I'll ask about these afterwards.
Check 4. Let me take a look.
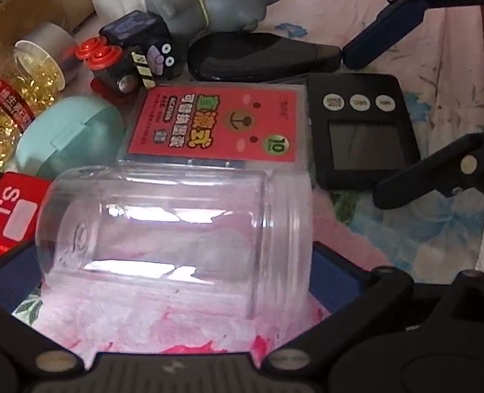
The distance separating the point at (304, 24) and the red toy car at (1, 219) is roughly 21 centimeters.
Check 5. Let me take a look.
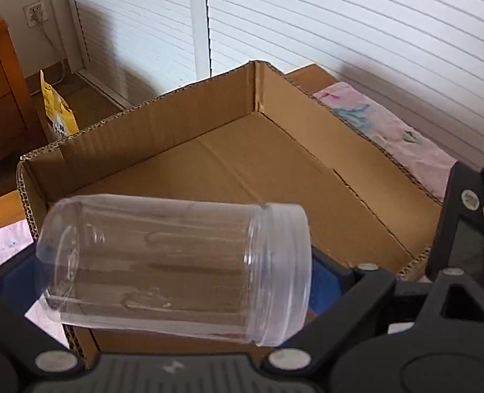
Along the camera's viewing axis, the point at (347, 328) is 8 centimeters out.
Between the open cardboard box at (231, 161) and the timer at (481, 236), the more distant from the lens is the open cardboard box.
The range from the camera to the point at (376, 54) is 53 centimeters.
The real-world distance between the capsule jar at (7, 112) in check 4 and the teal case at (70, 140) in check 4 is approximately 4 centimeters.
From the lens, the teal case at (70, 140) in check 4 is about 17 centimeters away.
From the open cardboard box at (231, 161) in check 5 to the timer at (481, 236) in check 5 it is 25 centimeters.
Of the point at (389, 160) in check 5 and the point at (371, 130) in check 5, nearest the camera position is the point at (389, 160) in check 5.
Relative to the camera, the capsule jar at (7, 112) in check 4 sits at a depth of 17 centimeters.
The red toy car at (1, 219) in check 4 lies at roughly 14 centimeters from the camera.
